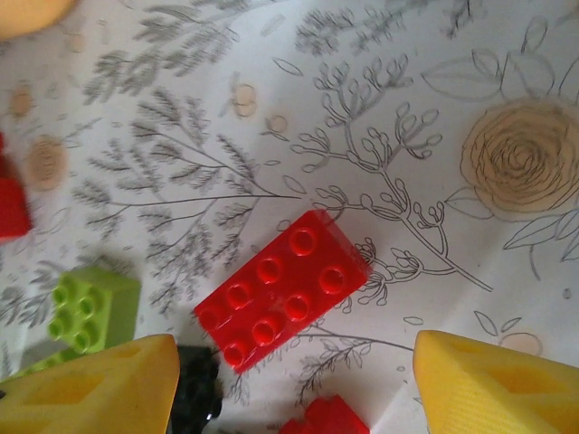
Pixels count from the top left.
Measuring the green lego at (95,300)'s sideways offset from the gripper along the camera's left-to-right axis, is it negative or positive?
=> negative
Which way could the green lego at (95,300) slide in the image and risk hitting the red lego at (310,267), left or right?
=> right
